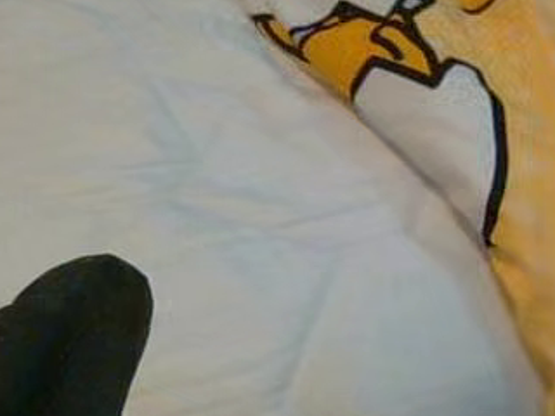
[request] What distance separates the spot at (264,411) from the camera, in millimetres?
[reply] 282 millimetres
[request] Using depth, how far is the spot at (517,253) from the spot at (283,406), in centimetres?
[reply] 11.9 centimetres
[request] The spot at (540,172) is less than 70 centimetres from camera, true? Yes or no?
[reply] yes
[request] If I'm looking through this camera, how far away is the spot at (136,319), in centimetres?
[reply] 9.7 centimetres
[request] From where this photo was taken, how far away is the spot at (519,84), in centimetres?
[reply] 34.7 centimetres
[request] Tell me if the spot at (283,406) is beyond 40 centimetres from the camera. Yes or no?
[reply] no
